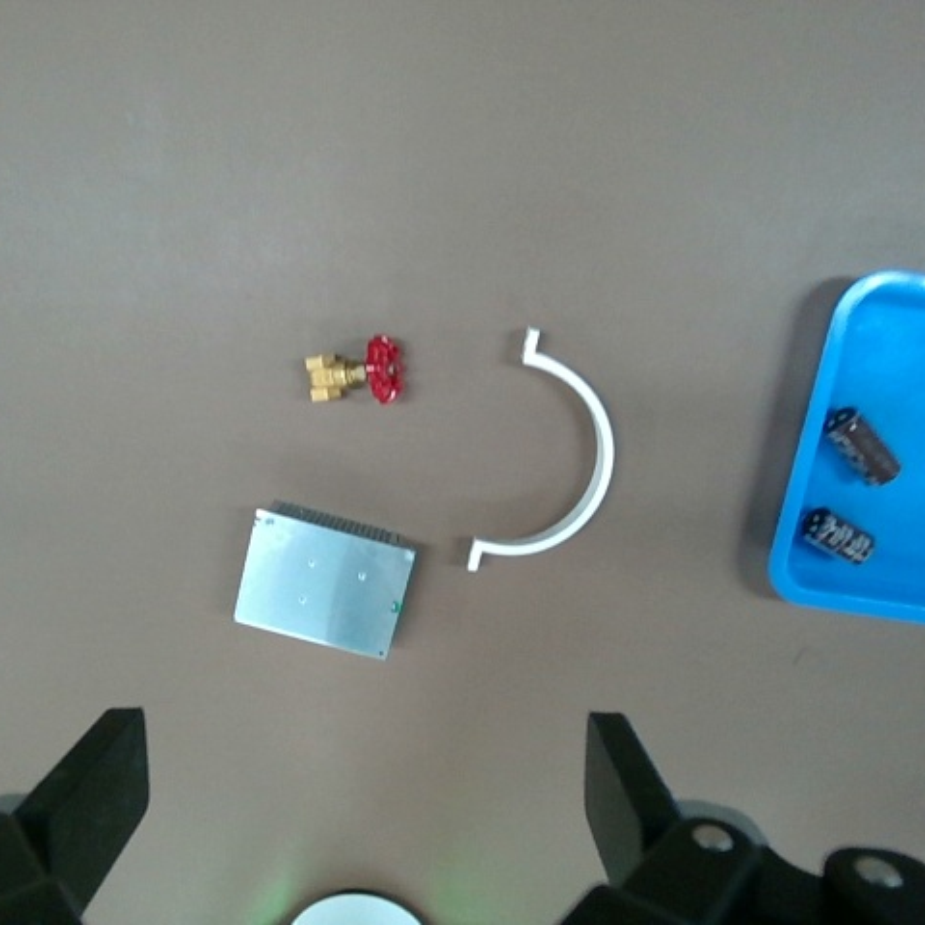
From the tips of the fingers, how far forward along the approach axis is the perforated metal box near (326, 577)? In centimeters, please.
43.2
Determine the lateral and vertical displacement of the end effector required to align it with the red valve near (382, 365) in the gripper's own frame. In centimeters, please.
1.3 to the left, 10.6 up
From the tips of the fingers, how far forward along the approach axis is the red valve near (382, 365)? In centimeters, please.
40.6
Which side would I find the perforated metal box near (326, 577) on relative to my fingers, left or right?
left
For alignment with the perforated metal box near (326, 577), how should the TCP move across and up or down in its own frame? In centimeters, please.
6.0 to the left, 6.1 down
